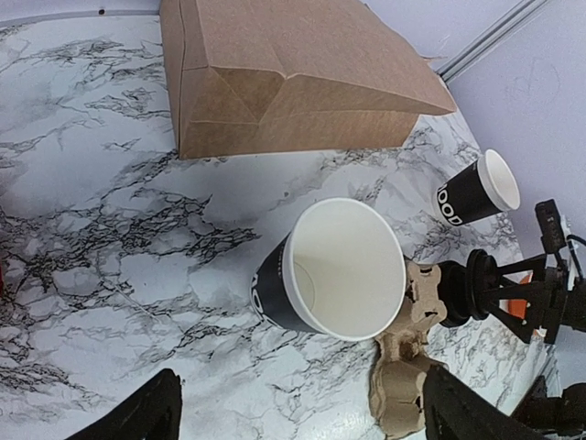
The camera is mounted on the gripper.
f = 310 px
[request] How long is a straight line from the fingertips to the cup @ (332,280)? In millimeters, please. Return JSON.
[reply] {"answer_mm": 164}
